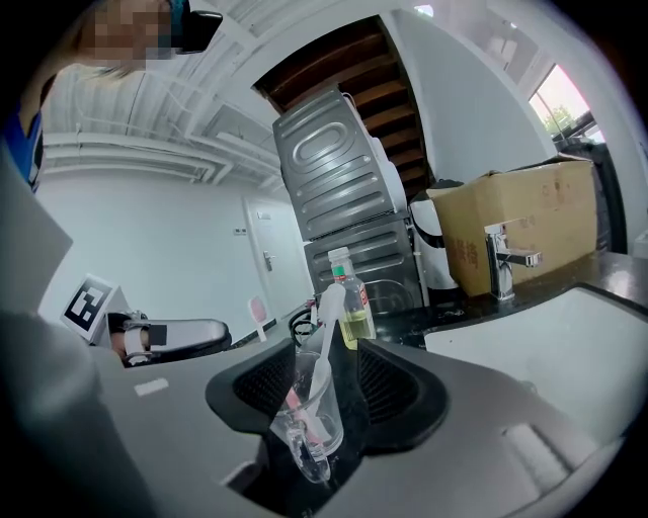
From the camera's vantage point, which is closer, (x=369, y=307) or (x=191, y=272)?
(x=369, y=307)

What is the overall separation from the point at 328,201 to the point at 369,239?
25.8cm

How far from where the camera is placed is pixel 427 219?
3.446 feet

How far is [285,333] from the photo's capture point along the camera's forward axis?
1936 millimetres

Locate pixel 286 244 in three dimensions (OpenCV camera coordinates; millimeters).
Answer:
(-700, -345, 2811)

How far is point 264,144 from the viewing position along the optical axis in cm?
176.2

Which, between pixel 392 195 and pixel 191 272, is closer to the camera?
pixel 392 195

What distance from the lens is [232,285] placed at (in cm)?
179.2

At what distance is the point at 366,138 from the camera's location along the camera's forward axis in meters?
0.564

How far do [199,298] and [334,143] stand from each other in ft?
6.258

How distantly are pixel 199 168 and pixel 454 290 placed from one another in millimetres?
2942

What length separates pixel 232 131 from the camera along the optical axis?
131.8 centimetres

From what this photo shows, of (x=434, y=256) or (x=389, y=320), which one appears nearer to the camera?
(x=389, y=320)

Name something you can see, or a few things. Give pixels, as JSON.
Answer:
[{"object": "chrome tap", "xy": [504, 259]}, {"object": "white toothbrush", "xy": [324, 345]}]

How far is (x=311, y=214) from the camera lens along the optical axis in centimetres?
73.9

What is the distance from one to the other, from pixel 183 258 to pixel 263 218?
1.432 metres

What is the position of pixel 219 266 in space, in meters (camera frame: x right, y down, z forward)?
(-1.299, 0.048, 1.697)

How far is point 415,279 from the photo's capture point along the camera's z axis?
1.875 feet
